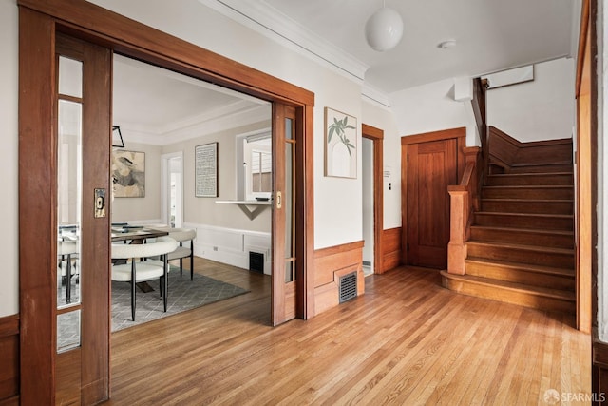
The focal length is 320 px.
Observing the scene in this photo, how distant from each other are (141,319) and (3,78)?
2.36 m

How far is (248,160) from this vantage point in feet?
17.9

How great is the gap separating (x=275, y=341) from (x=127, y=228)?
2977mm

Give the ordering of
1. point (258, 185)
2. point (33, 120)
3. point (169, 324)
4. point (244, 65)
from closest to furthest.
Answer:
1. point (33, 120)
2. point (244, 65)
3. point (169, 324)
4. point (258, 185)

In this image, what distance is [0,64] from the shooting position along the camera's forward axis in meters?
1.42

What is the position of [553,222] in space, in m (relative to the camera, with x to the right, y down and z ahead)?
(3.09, 0.24, 3.99)

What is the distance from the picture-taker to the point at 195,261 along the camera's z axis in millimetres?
5875

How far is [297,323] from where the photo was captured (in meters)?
2.98

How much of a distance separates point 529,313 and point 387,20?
120 inches

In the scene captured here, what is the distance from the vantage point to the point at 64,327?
1704mm

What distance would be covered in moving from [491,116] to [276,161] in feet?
17.2

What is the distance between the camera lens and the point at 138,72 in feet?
12.9

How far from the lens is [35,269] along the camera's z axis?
5.01 ft

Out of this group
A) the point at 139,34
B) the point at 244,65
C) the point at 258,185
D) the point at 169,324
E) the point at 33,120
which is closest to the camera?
the point at 33,120

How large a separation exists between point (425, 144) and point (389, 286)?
2360 mm

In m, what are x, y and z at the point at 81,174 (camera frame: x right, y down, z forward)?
(-1.21, -0.15, 1.75)

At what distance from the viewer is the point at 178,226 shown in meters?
7.27

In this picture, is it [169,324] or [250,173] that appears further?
[250,173]

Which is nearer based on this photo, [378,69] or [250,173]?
[378,69]

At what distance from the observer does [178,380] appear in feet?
6.75

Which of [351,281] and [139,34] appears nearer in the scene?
[139,34]

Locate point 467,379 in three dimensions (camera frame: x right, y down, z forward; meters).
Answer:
(1.04, 1.12, 2.04)

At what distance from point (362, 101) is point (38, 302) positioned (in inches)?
162
